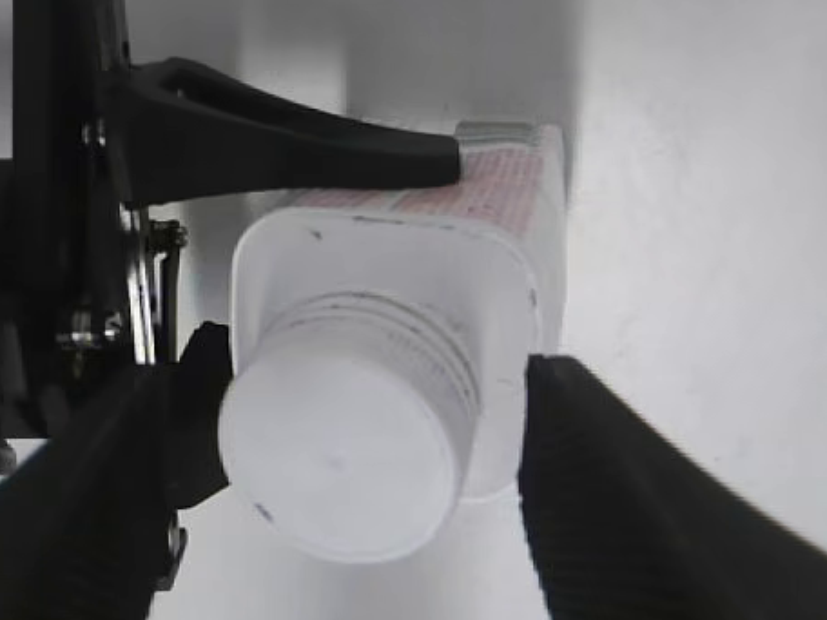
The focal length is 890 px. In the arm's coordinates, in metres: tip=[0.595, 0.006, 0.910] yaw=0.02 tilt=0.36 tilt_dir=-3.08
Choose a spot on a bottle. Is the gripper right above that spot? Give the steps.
Bottle: pixel (390, 310)
Going straight down, the gripper lands at: (373, 381)
Offset right in the picture: about -0.002 m
Offset up in the picture: about 0.004 m
Picture right, in the arm's axes = (cos(yaw), sin(yaw)) = (cos(0.02), sin(0.02)) = (1.000, 0.020)
Picture up, in the arm's axes = (-sin(yaw), cos(yaw)) = (-0.020, 1.000)
Move = offset right * picture right + offset up * picture up = -0.002 * (1.000, 0.020) + 0.004 * (-0.020, 1.000) = (-0.002, 0.004) m
Target = tip + move = (0.595, 0.006) + (-0.002, 0.004) = (0.593, 0.010) m
Length of the move = sqrt((-0.002)^2 + 0.004^2) = 0.004 m
Lined up (within 0.02 m)? 0.004 < 0.02, so yes
